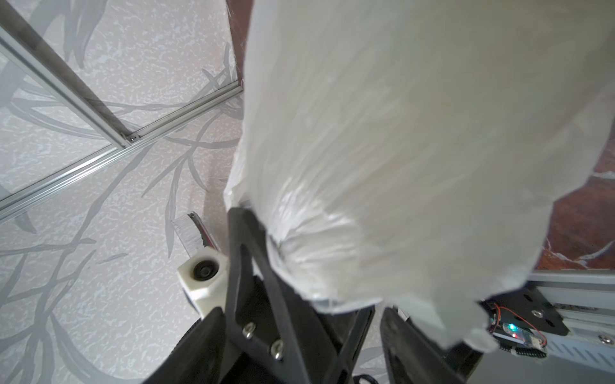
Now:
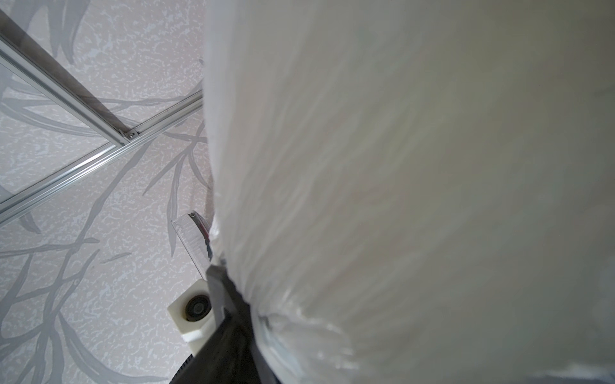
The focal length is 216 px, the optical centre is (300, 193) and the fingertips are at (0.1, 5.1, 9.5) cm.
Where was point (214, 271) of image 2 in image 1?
[235, 210]
